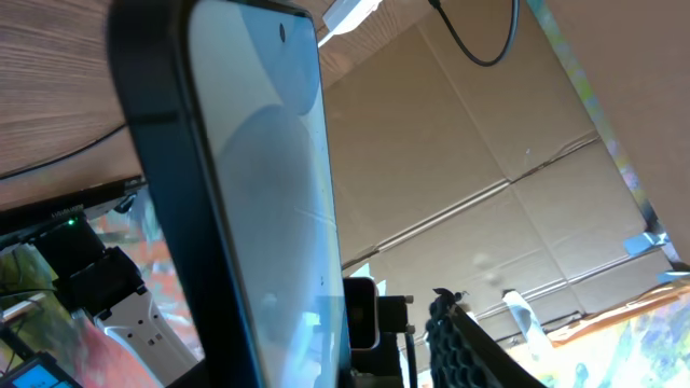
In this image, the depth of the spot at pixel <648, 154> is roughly 667 mm.
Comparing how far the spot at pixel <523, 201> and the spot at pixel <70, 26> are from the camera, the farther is the spot at pixel <523, 201>.
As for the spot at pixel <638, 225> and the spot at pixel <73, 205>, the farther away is the spot at pixel <638, 225>.
